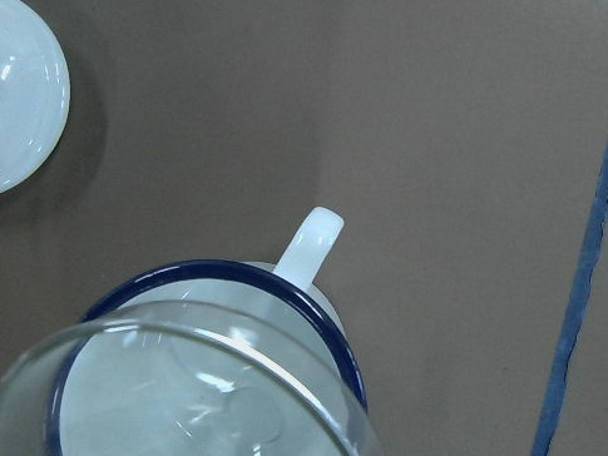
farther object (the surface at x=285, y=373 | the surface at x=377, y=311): surface at x=377, y=311
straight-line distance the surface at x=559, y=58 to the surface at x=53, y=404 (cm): 27.3
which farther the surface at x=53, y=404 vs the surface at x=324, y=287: surface at x=324, y=287
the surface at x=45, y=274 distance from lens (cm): 30.9
